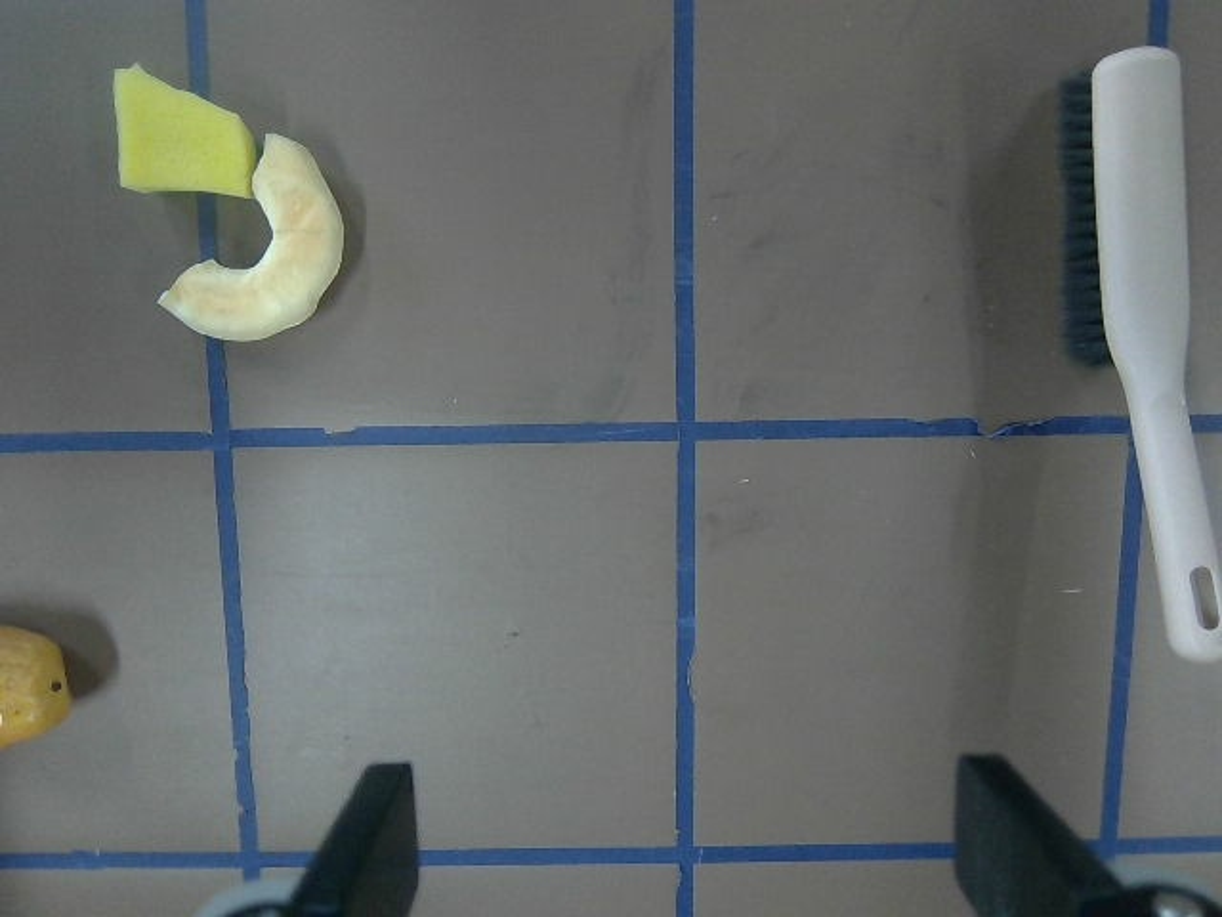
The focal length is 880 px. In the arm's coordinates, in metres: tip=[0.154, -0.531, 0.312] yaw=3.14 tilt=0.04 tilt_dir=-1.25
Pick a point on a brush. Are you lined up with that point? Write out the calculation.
Brush: at (1146, 287)
Going straight down, the gripper lands at: (646, 533)
Error right in the picture ≈ 0.227 m
Error up in the picture ≈ 0.118 m
Picture right, in the arm's axes = (cos(yaw), sin(yaw)) = (cos(3.14), sin(3.14)) = (-1.000, 0.002)
Picture up, in the arm's axes = (-sin(yaw), cos(yaw)) = (-0.002, -1.000)
Move = error right * picture right + error up * picture up = 0.227 * (-1.000, 0.002) + 0.118 * (-0.002, -1.000) = (-0.227, -0.118) m
Target = tip + move = (0.154, -0.531) + (-0.227, -0.118) = (-0.073, -0.649) m
Length of the move = sqrt((-0.227)^2 + (-0.118)^2) = 0.256 m
Lined up (within 0.02 m)? 0.256 >= 0.02, so no
